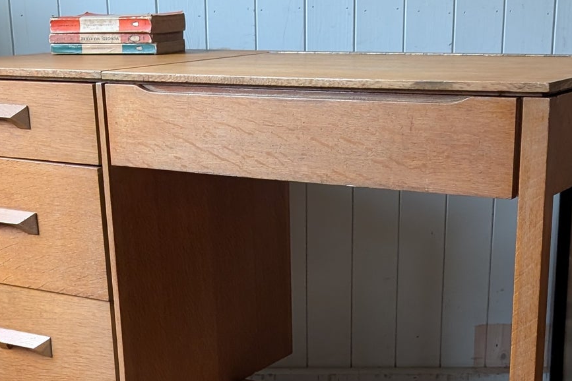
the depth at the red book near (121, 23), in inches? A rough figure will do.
Estimated at 81 in.

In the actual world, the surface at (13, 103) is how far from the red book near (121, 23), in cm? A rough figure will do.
Looks like 26 cm.

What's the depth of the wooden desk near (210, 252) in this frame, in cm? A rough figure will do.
Its depth is about 202 cm.

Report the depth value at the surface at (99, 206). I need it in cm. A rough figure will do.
It's 185 cm away.

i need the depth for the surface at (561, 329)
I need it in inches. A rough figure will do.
It's about 93 in away.

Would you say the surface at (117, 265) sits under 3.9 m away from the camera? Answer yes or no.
Yes

